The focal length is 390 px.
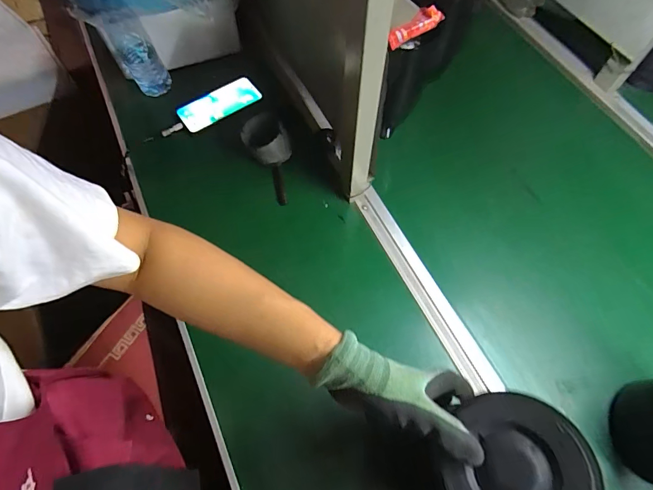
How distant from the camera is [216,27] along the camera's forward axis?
0.763 m

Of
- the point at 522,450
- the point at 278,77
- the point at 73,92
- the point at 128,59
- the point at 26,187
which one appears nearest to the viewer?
the point at 26,187

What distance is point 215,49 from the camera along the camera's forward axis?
0.826 meters

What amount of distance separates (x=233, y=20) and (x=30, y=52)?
0.653 m

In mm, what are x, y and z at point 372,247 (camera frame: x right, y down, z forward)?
(75, 4, 637)

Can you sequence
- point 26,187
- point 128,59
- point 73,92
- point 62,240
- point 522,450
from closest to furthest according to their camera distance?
point 26,187 < point 62,240 < point 522,450 < point 128,59 < point 73,92

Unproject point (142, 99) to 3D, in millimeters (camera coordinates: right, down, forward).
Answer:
(-373, -295, 789)

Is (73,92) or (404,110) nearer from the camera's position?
(404,110)

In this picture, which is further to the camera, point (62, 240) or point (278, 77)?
point (278, 77)

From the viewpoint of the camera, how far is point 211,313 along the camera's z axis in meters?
0.344

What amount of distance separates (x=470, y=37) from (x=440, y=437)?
2.728 ft

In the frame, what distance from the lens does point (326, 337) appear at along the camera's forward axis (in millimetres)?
338

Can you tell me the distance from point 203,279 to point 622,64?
86.3 centimetres

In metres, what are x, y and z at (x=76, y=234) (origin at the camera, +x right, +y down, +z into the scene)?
(-0.158, -0.007, 0.246)

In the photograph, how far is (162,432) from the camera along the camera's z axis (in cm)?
51.2

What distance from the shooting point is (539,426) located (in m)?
0.322

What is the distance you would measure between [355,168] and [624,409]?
1.614 ft

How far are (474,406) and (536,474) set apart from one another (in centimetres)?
6.4

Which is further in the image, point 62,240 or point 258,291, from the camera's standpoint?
point 258,291

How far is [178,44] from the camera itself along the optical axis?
790 millimetres

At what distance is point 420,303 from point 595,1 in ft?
2.220

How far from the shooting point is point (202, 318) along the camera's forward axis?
34.9 centimetres

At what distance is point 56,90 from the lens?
101.4 centimetres
